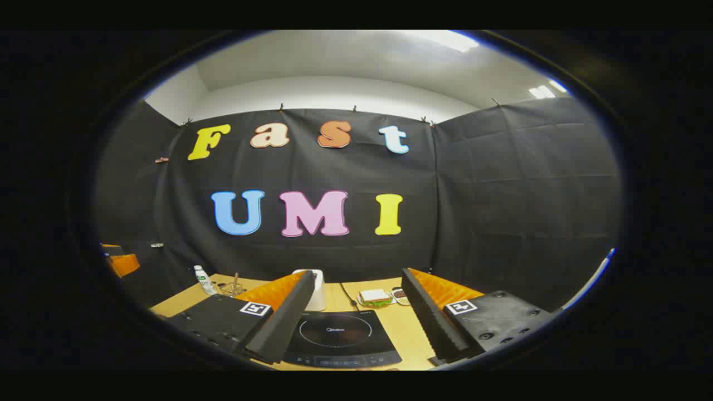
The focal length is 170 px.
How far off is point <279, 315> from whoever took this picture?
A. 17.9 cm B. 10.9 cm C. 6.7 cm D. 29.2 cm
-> C.
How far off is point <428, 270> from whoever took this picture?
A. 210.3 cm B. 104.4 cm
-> B.
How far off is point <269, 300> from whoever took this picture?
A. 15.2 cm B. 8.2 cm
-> B.
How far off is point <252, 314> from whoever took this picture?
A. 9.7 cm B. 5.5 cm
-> B.
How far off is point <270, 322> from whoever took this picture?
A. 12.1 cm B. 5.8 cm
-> B.
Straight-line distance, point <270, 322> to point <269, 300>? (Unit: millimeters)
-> 26 mm
